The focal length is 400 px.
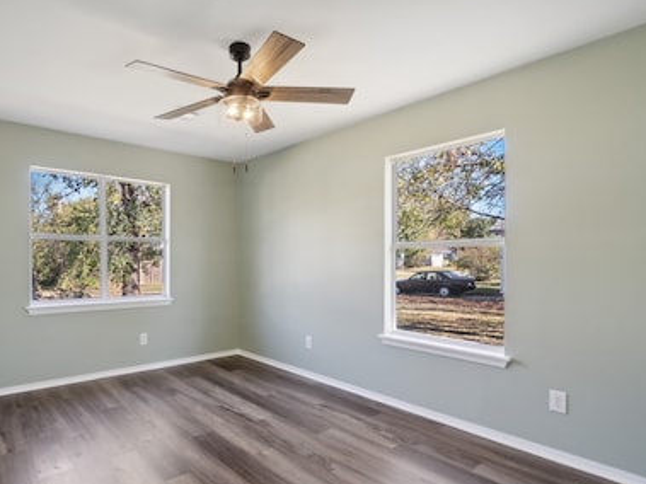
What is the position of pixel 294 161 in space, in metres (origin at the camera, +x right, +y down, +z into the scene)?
(-0.37, -0.86, 4.38)

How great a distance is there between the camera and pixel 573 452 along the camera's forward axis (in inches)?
106

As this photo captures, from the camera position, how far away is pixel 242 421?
2.93m

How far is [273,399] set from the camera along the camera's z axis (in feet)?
11.3

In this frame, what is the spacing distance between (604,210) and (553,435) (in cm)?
139

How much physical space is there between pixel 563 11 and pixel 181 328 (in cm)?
411

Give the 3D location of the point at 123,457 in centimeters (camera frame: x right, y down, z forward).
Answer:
(-126, 135, 225)

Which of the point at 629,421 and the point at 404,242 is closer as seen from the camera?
the point at 629,421

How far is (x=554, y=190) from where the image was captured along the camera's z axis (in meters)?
2.85

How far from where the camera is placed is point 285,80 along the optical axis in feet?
9.28

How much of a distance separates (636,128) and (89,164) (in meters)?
4.15

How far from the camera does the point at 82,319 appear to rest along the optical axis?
3.55m

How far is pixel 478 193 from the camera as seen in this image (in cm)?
323

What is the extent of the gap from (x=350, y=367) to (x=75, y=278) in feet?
9.28

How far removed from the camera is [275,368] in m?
4.40

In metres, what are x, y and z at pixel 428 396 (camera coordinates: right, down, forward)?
(0.77, 1.21, 3.30)

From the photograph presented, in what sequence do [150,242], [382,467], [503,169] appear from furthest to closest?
1. [150,242]
2. [503,169]
3. [382,467]

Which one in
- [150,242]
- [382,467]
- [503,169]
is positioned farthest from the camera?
[150,242]

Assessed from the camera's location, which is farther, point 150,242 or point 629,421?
point 150,242

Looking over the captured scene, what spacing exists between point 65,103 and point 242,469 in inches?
116

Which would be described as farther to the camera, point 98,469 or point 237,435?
point 237,435

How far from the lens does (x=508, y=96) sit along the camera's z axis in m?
3.04

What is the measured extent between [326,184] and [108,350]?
9.16ft
